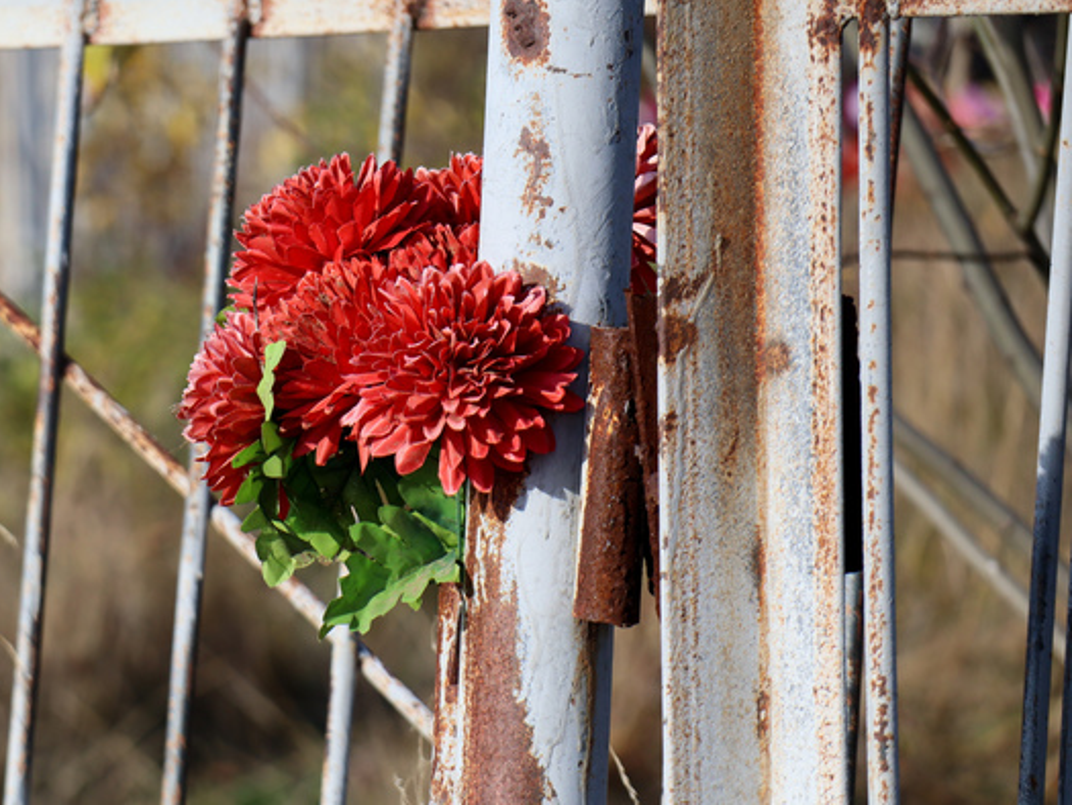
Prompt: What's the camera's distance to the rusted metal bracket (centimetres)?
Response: 92.4 centimetres

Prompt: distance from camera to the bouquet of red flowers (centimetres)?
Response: 90.7 centimetres

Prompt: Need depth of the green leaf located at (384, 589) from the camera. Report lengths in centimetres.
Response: 97.6 centimetres

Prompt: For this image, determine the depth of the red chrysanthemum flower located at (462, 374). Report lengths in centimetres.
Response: 89.4 centimetres

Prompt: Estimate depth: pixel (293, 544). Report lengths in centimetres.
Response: 101.1 centimetres

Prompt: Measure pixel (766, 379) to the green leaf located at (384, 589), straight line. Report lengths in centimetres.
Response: 22.4 centimetres

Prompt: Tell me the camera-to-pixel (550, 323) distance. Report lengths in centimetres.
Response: 91.8 centimetres

